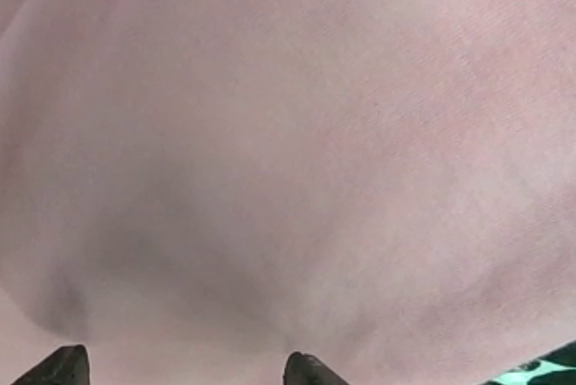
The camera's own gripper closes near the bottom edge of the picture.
Right now, the pink cloth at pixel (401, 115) is 7cm from the gripper tips.
